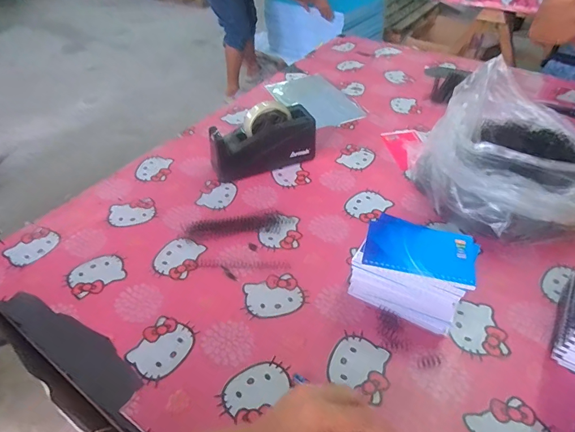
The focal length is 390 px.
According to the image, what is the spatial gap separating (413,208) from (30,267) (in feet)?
2.089

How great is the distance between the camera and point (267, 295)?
562 mm

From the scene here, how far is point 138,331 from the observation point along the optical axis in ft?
1.709

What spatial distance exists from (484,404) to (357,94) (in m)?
0.807

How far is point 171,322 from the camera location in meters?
0.533

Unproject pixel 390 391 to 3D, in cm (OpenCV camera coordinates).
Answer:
(12.2, 20.7, 46.0)

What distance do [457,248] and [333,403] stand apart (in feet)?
0.871

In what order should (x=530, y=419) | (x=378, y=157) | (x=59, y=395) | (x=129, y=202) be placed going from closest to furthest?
(x=530, y=419) < (x=59, y=395) < (x=129, y=202) < (x=378, y=157)

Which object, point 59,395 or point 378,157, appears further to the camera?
point 378,157

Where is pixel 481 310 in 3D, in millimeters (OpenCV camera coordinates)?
(265, 130, 533)

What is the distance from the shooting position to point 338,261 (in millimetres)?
597

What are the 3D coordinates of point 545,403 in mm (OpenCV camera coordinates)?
(294, 213, 444)

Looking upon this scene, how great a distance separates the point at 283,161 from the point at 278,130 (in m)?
0.065

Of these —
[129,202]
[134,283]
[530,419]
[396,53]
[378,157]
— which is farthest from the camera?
[396,53]

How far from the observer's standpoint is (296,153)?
775mm

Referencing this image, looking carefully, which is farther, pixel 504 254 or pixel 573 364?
pixel 504 254

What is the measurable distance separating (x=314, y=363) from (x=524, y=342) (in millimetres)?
271

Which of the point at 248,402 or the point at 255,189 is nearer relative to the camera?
the point at 248,402

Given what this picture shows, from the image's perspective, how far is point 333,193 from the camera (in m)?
0.732

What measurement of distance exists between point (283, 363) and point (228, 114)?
2.161 feet

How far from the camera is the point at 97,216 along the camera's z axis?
697 millimetres

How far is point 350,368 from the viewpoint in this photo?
0.480 metres

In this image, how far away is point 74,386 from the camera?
1.549ft
